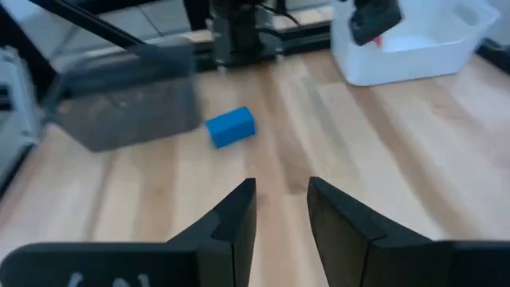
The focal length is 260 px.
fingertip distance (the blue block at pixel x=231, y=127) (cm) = 23.6
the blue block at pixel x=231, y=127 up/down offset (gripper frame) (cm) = down 4.2
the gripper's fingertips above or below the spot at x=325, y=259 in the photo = above
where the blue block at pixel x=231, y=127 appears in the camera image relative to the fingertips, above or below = above
